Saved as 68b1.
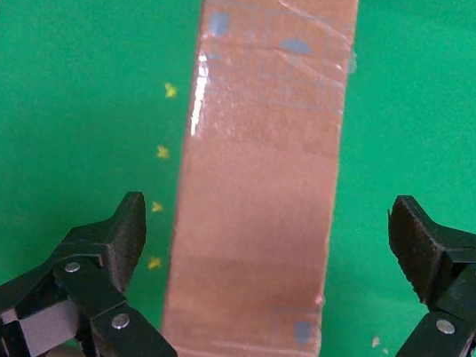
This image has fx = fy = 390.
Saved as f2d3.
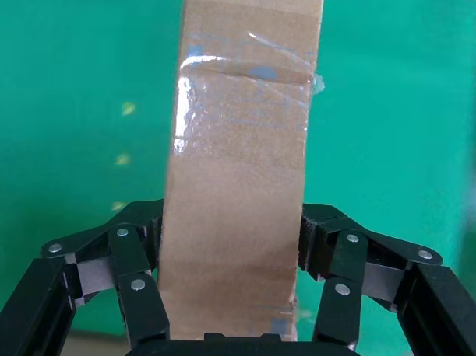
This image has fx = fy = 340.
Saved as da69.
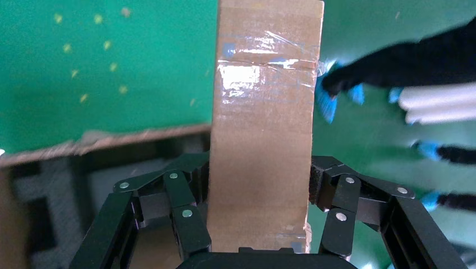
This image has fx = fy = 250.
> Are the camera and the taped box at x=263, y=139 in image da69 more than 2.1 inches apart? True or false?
true
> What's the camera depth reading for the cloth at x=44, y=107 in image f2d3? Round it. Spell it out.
fifteen inches
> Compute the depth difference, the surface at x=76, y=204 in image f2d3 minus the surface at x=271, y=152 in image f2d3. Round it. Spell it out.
ten inches
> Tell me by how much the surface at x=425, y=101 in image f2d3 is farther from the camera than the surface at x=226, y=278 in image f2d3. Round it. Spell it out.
twelve inches
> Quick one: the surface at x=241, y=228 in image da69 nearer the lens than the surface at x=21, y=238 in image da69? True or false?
true
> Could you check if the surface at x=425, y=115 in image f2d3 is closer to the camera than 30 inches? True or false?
true
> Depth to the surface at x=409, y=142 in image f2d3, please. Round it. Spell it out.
seventeen inches
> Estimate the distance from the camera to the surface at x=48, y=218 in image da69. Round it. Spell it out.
twenty inches
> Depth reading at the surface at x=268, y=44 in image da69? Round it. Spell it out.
five inches
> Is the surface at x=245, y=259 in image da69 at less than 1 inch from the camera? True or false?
false
